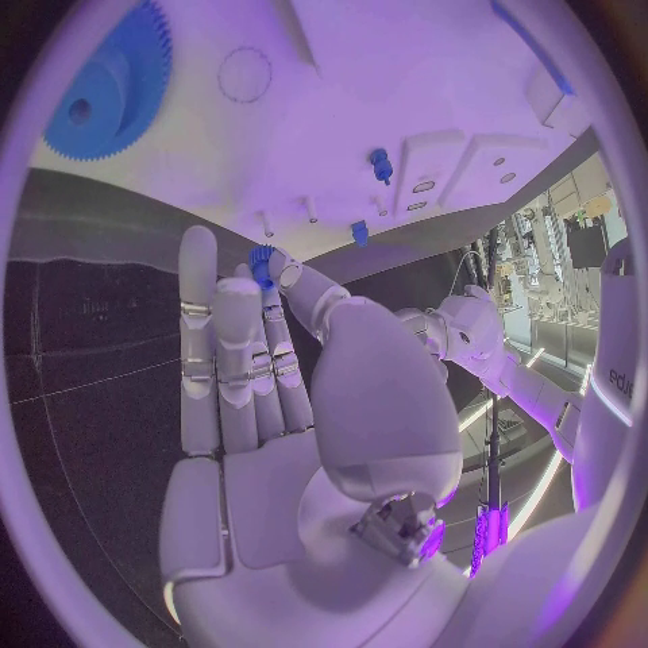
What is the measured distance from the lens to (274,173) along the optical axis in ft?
0.358

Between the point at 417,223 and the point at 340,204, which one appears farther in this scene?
the point at 417,223

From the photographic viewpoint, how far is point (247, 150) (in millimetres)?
83

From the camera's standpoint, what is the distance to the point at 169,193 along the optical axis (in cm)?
8.4

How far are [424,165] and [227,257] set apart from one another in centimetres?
23.0

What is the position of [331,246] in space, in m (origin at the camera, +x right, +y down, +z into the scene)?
(0.021, -0.099, 0.280)

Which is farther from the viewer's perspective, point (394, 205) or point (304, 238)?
point (304, 238)

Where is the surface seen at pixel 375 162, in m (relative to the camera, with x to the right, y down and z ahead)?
(0.043, -0.095, 0.110)

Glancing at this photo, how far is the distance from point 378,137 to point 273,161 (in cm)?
7.2

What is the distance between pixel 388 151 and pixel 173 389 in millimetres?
728

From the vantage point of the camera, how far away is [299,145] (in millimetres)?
91

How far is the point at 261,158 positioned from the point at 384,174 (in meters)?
0.087

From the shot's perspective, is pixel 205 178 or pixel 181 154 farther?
pixel 205 178

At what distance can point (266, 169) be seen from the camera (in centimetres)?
10.3

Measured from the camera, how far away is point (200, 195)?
0.327 feet

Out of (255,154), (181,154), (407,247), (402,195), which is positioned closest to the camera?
(181,154)

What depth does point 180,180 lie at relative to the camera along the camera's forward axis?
0.080 m

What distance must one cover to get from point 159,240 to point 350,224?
217mm

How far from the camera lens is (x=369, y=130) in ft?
0.289

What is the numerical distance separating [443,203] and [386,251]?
215 millimetres

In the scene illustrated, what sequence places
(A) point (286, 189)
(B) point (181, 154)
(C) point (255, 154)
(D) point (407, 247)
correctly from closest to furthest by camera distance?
(B) point (181, 154), (C) point (255, 154), (A) point (286, 189), (D) point (407, 247)

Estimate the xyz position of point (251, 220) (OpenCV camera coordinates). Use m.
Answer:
(-0.063, -0.079, 0.155)

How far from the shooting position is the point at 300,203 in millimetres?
152
